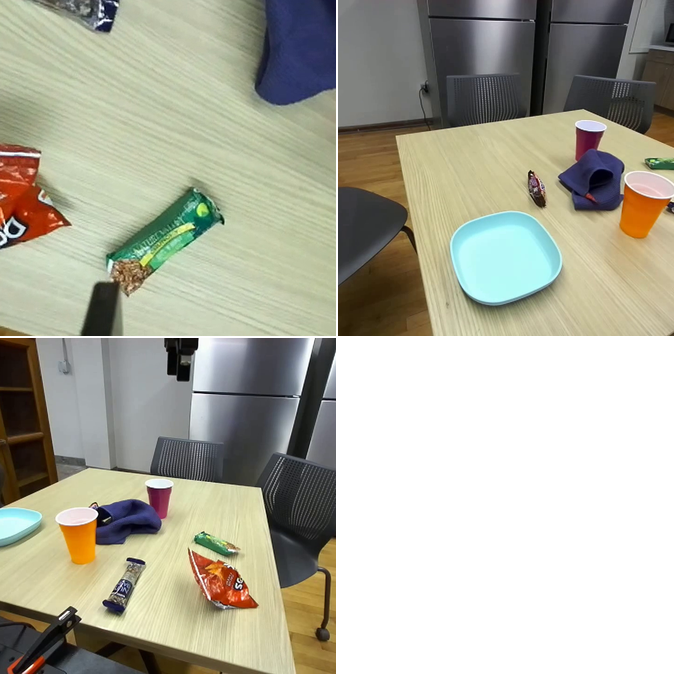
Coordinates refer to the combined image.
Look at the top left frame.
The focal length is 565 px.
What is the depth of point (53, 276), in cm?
58.8
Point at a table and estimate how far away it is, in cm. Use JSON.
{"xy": [146, 119], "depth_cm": 54.6}
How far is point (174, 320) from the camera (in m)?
0.631
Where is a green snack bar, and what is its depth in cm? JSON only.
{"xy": [168, 236], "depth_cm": 56.2}
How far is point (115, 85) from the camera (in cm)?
53.0
